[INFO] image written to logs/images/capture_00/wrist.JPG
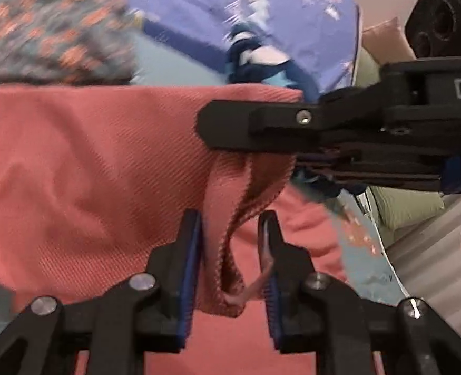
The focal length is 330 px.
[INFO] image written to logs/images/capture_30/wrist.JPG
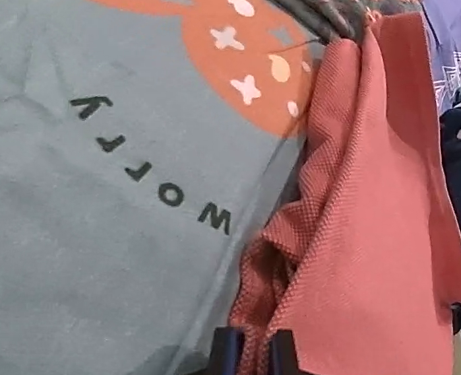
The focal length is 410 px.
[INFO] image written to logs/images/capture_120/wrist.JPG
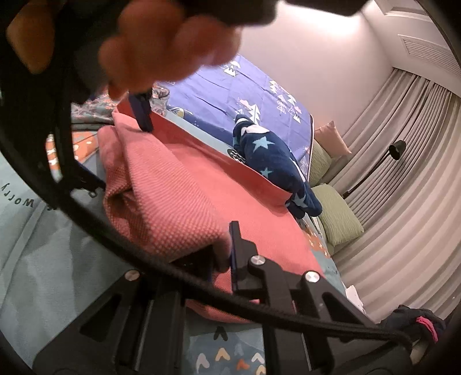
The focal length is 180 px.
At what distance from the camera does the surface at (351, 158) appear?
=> The surface at (351, 158) has a depth from the camera of 52 inches.
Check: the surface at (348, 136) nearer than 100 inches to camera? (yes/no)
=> Yes.
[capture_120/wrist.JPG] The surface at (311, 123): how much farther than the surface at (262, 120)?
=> How much farther the surface at (311, 123) is than the surface at (262, 120) from the camera: 11 inches.
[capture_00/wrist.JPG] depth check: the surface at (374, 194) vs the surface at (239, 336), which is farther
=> Of the surface at (374, 194) and the surface at (239, 336), the one sitting further away is the surface at (374, 194).
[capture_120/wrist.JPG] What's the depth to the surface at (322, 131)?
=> The distance from the camera to the surface at (322, 131) is 50 inches.
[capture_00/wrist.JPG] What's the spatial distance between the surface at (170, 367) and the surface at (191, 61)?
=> Measured in 3D, the distance from the surface at (170, 367) to the surface at (191, 61) is 18 inches.
